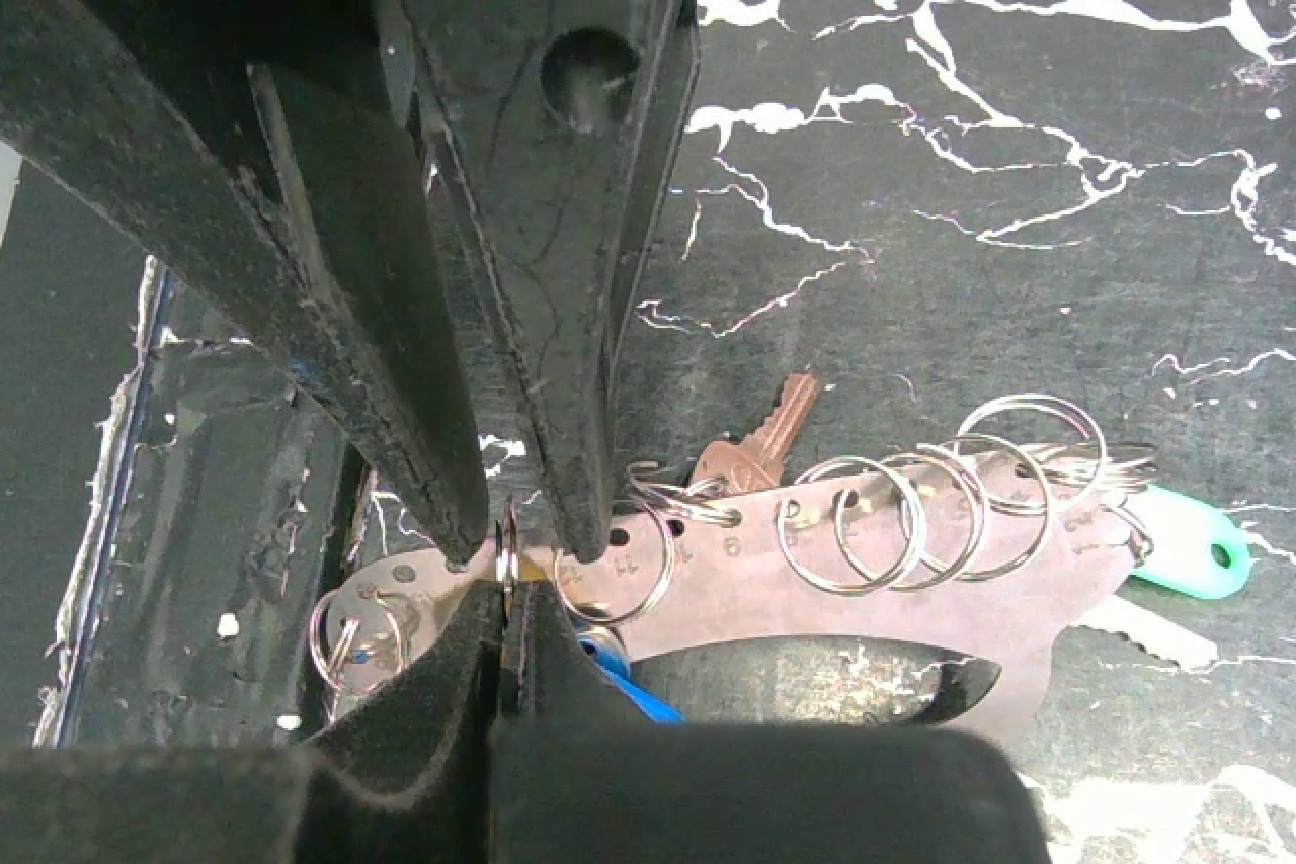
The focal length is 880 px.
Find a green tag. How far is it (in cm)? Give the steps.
Position in the image: (1201, 561)
Edges: (1171, 587), (1199, 502)
Apparent size = √((1199 - 1171)² + (587 - 502)²) = 89 px
True size ≈ 1.9 cm
Depth = focal length × true size / apparent size = 880 × 1.9 / 89 = 18.8 cm
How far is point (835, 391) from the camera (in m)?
0.212
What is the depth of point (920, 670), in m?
0.196
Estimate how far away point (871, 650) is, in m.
0.199
